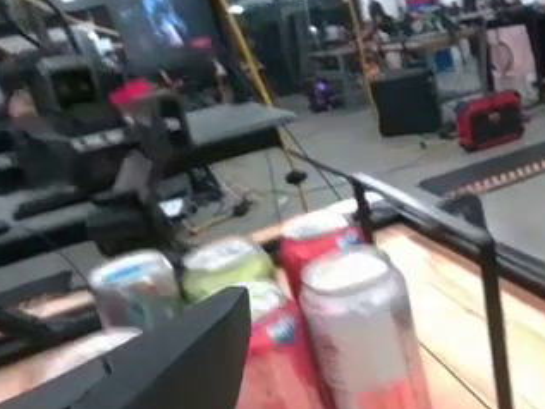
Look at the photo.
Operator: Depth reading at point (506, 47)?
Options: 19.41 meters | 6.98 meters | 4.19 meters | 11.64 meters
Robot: 4.19 meters
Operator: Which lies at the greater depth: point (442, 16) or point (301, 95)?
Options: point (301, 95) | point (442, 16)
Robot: point (301, 95)
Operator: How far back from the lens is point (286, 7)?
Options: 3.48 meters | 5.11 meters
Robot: 5.11 meters
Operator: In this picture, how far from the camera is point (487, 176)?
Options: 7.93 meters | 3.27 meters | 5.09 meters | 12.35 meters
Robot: 3.27 meters
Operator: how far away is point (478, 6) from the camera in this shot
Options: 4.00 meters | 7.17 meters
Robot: 4.00 meters
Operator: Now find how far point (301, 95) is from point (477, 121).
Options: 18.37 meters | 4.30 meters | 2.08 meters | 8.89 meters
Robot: 2.08 meters
